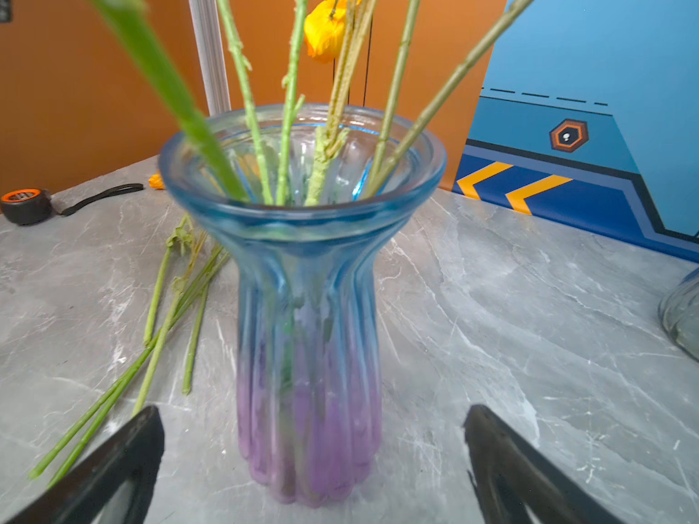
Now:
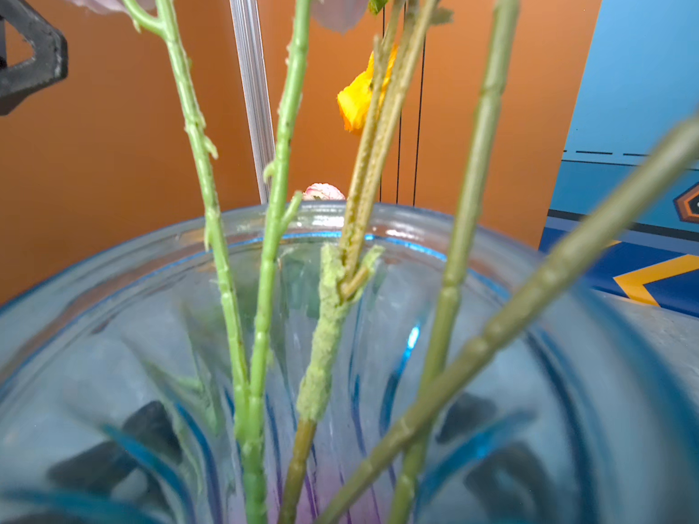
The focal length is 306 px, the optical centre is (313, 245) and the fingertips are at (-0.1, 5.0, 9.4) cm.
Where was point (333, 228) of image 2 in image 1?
[320, 120]
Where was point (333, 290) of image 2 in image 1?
[322, 153]
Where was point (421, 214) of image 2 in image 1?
[369, 110]
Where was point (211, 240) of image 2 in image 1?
[250, 122]
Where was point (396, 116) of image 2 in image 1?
[358, 52]
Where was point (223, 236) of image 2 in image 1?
[257, 121]
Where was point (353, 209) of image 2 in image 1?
[333, 106]
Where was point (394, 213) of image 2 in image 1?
[355, 110]
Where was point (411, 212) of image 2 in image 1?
[363, 109]
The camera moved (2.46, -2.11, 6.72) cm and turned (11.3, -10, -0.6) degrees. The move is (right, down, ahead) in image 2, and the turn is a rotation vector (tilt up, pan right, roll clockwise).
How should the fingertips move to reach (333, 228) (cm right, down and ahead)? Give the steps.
Match in image 1: (320, 120)
Lens distortion: small, but non-square pixels can throw off triangulation
Estimated depth ≈ 8.7 cm
Right of the camera = (x - centre x) × depth / focal length = (333 - 313) × 8.7 / 306 = 0.6 cm
Down from the camera = (y - centre y) × depth / focal length = (228 - 245) × 8.7 / 306 = -0.5 cm
From the fingertips = (right, down, depth) - fingertips = (0.6, -0.5, 8.7) - (-0.1, 5.0, 9.4) = (0.7, -5.5, -0.7) cm
Between the fingers? no
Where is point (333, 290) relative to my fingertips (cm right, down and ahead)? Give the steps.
Match in image 1: (322, 153)
Lens distortion: small, but non-square pixels can throw off triangulation
Estimated depth ≈ 7.7 cm
Right of the camera = (x - centre x) × depth / focal length = (333 - 313) × 7.7 / 306 = 0.5 cm
Down from the camera = (y - centre y) × depth / focal length = (290 - 245) × 7.7 / 306 = 1.1 cm
From the fingertips = (right, down, depth) - fingertips = (0.5, 1.1, 7.7) - (-0.1, 5.0, 9.4) = (0.6, -3.9, -1.7) cm
Between the fingers? no
